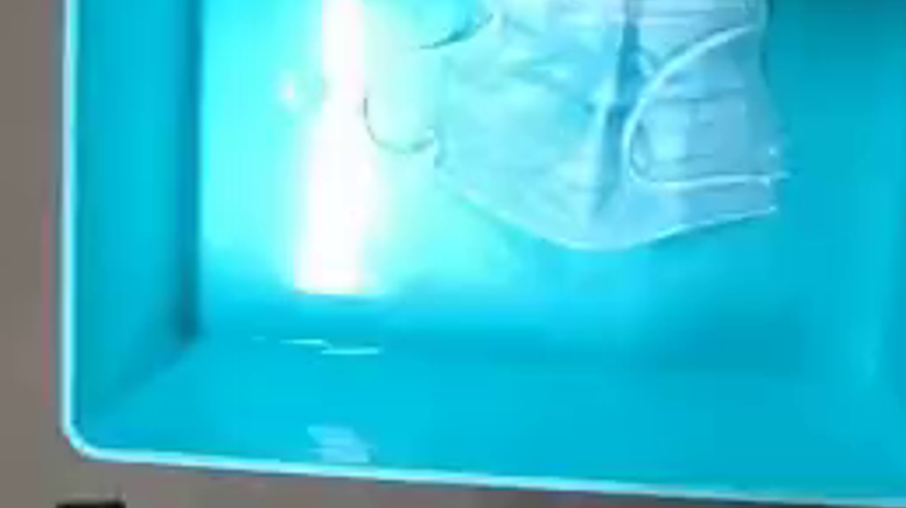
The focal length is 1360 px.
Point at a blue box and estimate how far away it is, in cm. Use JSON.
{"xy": [288, 299], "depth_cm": 57.3}
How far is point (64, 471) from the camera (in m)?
0.582
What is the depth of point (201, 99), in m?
0.559
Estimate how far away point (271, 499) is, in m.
0.586
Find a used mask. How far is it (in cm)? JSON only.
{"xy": [606, 106], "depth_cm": 55.3}
